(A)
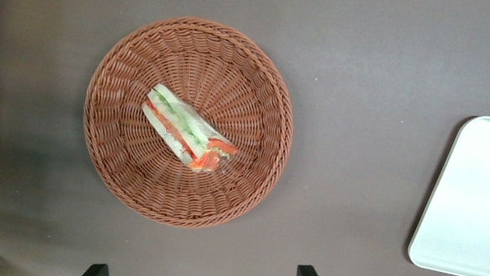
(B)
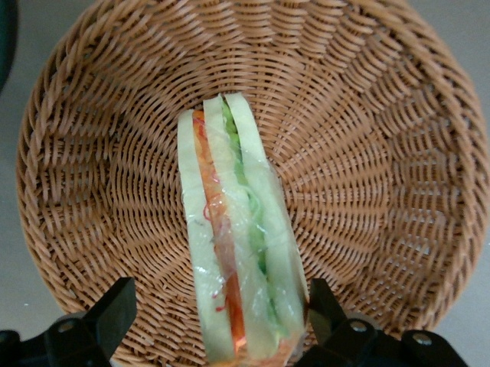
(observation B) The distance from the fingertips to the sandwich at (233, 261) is 3.2cm.
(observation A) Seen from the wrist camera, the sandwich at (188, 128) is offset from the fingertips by 3.8cm to the left.
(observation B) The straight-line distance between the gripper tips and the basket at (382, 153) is 14.2cm.
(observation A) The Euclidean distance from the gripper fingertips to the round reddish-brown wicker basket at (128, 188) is 34.9cm.
